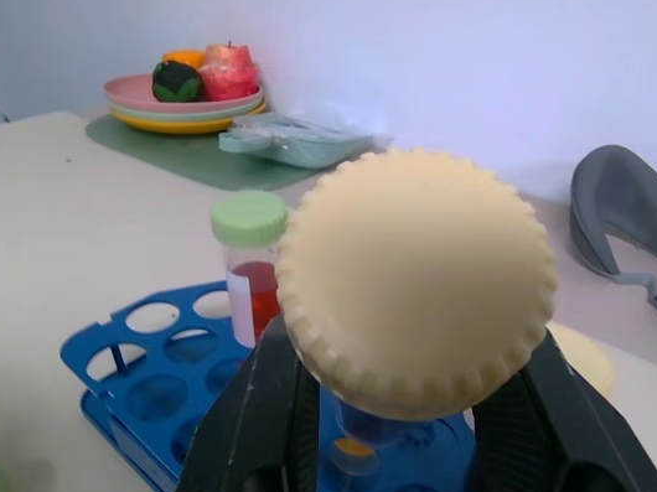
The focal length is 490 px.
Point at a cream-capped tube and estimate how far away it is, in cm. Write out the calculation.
Location: (417, 281)
Endpoints: (316, 184), (509, 377)
Span in the image = sqrt((509 - 316)^2 + (377 - 184)^2) = 273 px
Actual span ≈ 3.7 cm
Distance = focal length * actual span / span in the image = 490 * 3.7 / 273 = 6.6 cm
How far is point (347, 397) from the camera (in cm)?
6.2
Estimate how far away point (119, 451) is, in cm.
24.2
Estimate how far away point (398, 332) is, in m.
0.060
